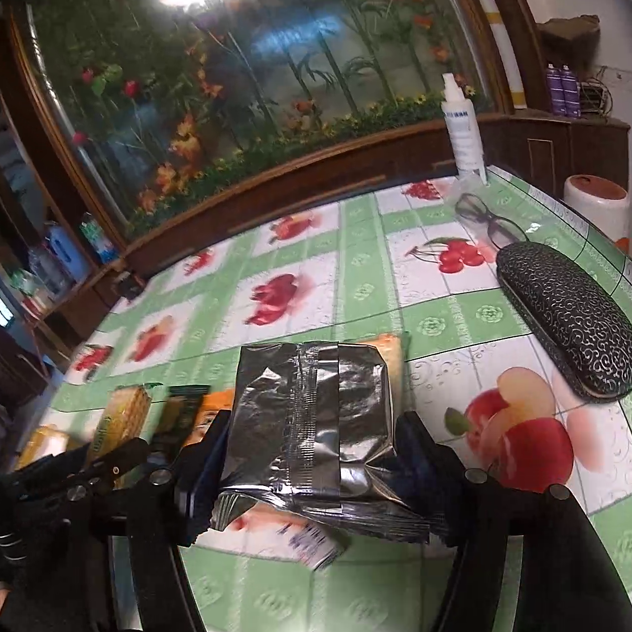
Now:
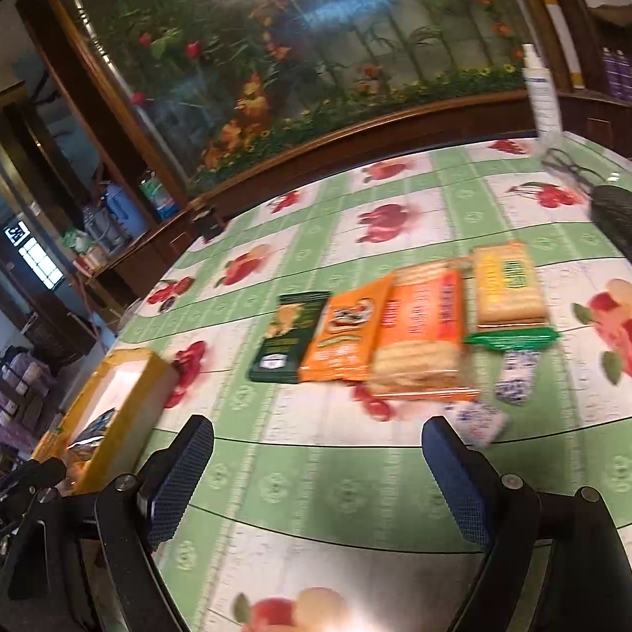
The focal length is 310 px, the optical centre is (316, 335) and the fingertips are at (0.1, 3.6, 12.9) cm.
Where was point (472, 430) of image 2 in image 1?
[300, 557]
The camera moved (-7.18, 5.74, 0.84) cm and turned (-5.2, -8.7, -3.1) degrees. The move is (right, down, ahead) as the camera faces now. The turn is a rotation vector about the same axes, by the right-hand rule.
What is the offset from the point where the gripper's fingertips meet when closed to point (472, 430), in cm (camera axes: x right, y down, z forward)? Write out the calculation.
Match in image 1: (300, 557)
Lens distortion: too large to triangulate
Depth ~ 13.6 cm
Right of the camera ~ 7.8 cm
Down from the camera ~ 4.8 cm
Offset = (right, down, depth) - fingertips = (7.8, 4.8, 13.6) - (0.1, 3.6, 12.9) = (7.7, 1.2, 0.7) cm
Between the fingers? no
